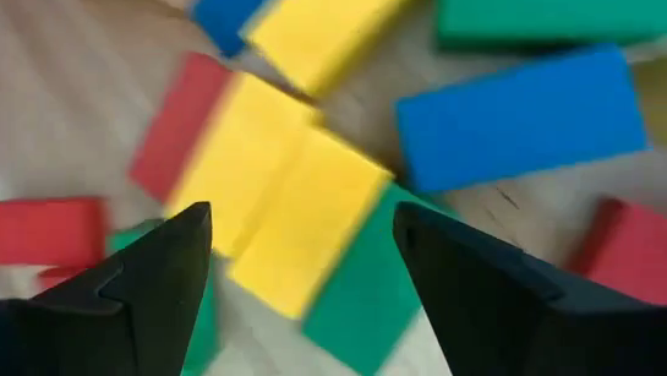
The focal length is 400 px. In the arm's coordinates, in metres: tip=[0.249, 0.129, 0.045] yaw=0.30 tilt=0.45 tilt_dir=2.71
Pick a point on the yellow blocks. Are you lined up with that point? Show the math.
Yellow blocks: at (275, 200)
Where the gripper would land: (334, 210)
Error right in the picture ~ -0.019 m
Error up in the picture ~ 0.003 m
Picture right, in the arm's axes = (cos(yaw), sin(yaw)) = (cos(0.30), sin(0.30)) = (0.955, 0.296)
Picture up, in the arm's axes = (-sin(yaw), cos(yaw)) = (-0.296, 0.955)
Move = error right * picture right + error up * picture up = -0.019 * (0.955, 0.296) + 0.003 * (-0.296, 0.955) = (-0.019, -0.003) m
Goal = tip + move = (0.249, 0.129) + (-0.019, -0.003) = (0.230, 0.126) m
Length of the move = sqrt((-0.019)**2 + (-0.003)**2) = 0.019 m
Lined up (within 0.02 m)? 0.019 < 0.02, so yes
